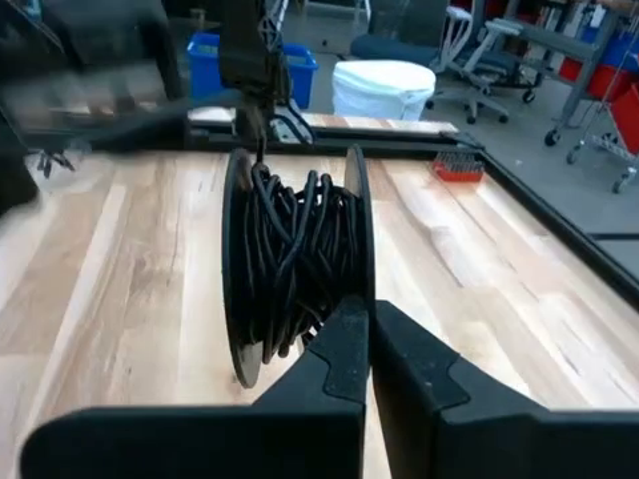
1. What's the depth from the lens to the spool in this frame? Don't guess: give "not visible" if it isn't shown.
approximately 4.7 inches
